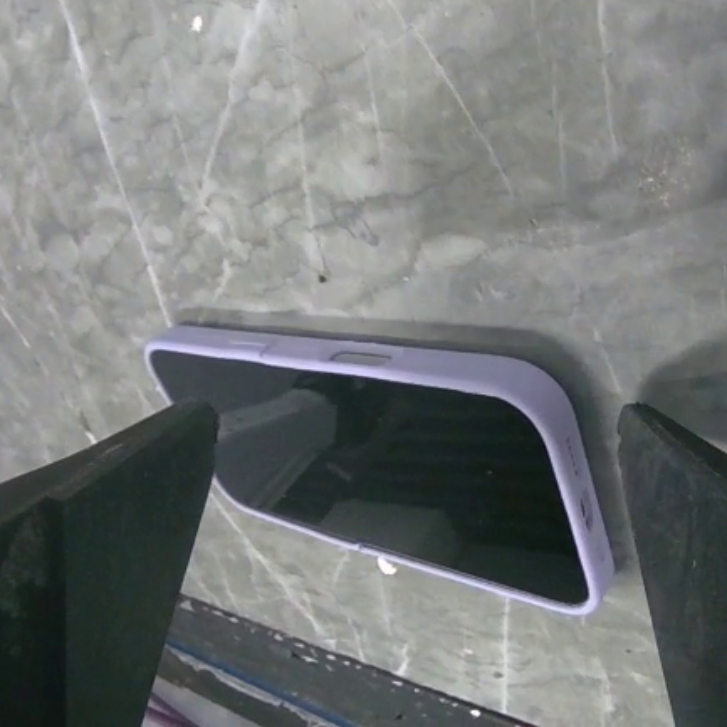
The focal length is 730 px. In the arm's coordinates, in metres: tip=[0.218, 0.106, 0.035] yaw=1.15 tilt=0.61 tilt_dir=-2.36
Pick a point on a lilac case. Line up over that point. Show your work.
Lilac case: at (489, 375)
Spot straight below the gripper: (462, 360)
Offset right in the image ≈ 0.007 m
Offset up in the image ≈ -0.001 m
Image right, in the arm's axes = (cos(yaw), sin(yaw)) = (cos(1.15), sin(1.15)) = (0.408, 0.913)
Image up, in the arm's axes = (-sin(yaw), cos(yaw)) = (-0.913, 0.408)
Move = offset right · image right + offset up · image up = 0.007 · (0.408, 0.913) + (-0.001) · (-0.913, 0.408) = (0.004, 0.006) m
Target = tip + move = (0.218, 0.106) + (0.004, 0.006) = (0.222, 0.112) m
Length of the move = √(0.004² + 0.006²) = 0.007 m
Lined up already (within 0.02 m)? 0.007 < 0.02, so yes
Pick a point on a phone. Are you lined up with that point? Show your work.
Phone: at (400, 449)
Spot straight below the gripper: (462, 360)
Offset right in the image ≈ -0.016 m
Offset up in the image ≈ -0.037 m
Image right, in the arm's axes = (cos(yaw), sin(yaw)) = (cos(1.15), sin(1.15)) = (0.408, 0.913)
Image up, in the arm's axes = (-sin(yaw), cos(yaw)) = (-0.913, 0.408)
Move = offset right · image right + offset up · image up = -0.016 · (0.408, 0.913) + (-0.037) · (-0.913, 0.408) = (0.027, -0.030) m
Target = tip + move = (0.218, 0.106) + (0.027, -0.030) = (0.245, 0.076) m
Length of the move = √(0.027² + (-0.030)²) = 0.040 m
Lined up (within 0.02 m)? 0.040 ≥ 0.02, so no
